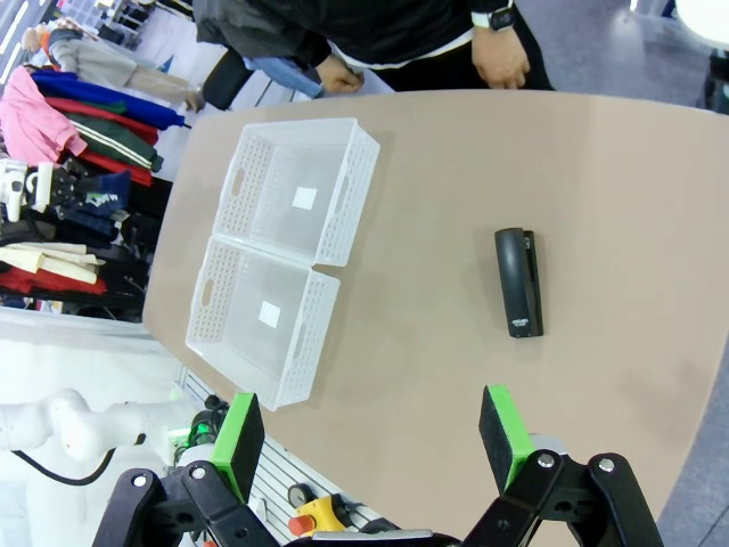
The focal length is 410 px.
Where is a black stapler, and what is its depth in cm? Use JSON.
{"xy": [515, 242], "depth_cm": 40.7}
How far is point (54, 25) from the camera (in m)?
2.066
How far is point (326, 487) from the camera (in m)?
0.751
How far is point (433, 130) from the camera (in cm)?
55.0
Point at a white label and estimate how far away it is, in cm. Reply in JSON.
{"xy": [304, 196], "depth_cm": 69.0}
